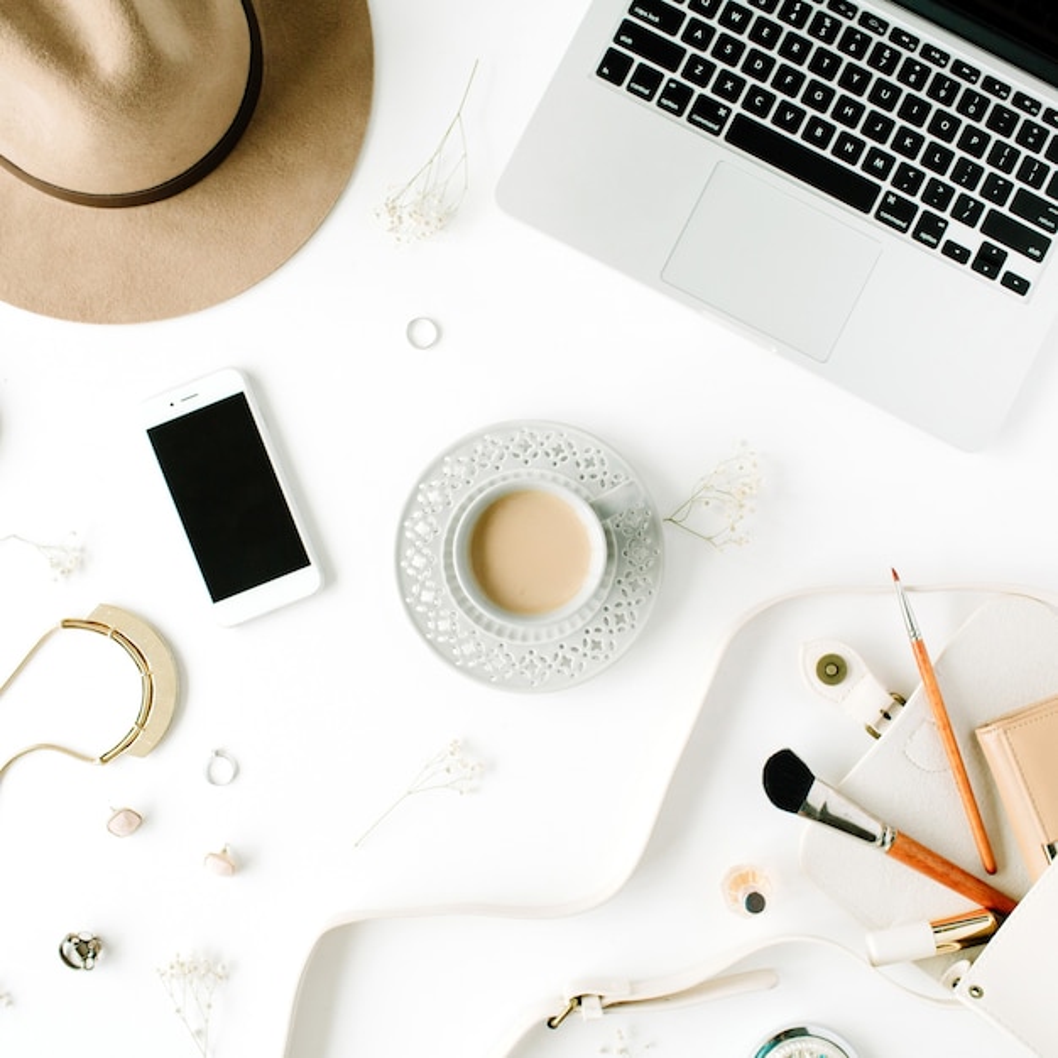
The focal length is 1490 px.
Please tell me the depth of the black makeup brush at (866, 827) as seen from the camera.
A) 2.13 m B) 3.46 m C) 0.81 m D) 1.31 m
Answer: C)
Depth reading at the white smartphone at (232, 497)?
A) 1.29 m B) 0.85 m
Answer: B)
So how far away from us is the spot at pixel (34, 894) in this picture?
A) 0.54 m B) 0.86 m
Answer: B)
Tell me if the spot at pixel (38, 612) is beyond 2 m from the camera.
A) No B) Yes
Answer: A)
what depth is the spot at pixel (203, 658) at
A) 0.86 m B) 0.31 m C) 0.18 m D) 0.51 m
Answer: A)
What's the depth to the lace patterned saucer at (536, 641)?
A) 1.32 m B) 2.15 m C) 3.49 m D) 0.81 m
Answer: D)
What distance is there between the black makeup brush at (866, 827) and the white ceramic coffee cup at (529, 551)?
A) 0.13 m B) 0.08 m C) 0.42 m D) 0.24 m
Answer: D)
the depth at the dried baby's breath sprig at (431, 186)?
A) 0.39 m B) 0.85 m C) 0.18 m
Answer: B)
